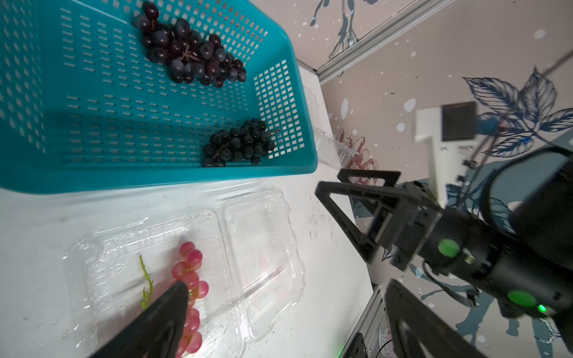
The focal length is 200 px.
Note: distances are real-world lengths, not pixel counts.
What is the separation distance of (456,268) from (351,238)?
96 mm

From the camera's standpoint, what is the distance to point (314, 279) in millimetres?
443

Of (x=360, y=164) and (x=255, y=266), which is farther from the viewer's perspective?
(x=360, y=164)

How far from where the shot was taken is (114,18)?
0.846 ft

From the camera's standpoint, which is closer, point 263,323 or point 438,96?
point 263,323

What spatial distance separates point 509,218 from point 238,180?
0.328 meters

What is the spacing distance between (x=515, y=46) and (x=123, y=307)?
0.814 meters

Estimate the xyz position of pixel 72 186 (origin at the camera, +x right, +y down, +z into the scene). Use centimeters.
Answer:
(-13.5, 0.7, 12.7)

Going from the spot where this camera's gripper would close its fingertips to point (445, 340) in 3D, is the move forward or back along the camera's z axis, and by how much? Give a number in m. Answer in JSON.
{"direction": "back", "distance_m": 0.034}

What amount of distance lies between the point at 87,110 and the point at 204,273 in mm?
227

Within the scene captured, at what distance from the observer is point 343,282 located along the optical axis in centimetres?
53.1

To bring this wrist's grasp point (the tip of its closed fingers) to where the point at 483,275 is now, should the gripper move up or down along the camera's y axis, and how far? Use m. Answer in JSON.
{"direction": "down", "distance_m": 0.031}

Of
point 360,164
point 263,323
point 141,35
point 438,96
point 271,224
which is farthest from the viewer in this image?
point 360,164

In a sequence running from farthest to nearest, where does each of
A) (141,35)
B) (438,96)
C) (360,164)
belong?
(360,164) → (438,96) → (141,35)

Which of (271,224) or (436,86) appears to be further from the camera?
(436,86)

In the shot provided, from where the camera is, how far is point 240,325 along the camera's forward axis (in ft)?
0.971

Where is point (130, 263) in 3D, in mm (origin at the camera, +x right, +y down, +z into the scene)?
(-169, 91, 219)

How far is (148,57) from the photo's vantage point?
0.882ft

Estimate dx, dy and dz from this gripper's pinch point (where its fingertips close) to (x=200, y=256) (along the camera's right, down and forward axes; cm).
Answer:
(-10.2, 4.1, 14.7)

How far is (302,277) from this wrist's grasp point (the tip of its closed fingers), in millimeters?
355

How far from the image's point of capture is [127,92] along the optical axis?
0.252 meters

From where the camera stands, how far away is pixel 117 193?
0.225 meters

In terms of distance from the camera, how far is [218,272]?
289 mm

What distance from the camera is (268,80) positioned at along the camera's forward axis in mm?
402

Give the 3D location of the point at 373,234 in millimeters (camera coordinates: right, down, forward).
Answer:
(77, 48, 175)

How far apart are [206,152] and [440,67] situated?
0.620 meters

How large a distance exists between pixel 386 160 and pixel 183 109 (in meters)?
0.578
